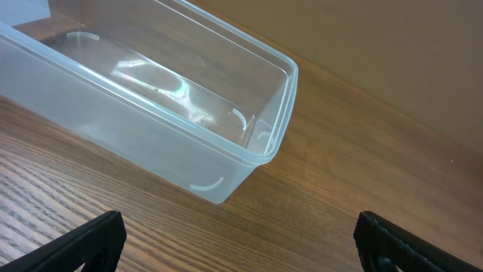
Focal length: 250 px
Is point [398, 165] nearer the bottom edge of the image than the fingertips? no
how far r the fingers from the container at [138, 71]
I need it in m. 0.305 m
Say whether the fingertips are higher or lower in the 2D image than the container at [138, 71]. lower
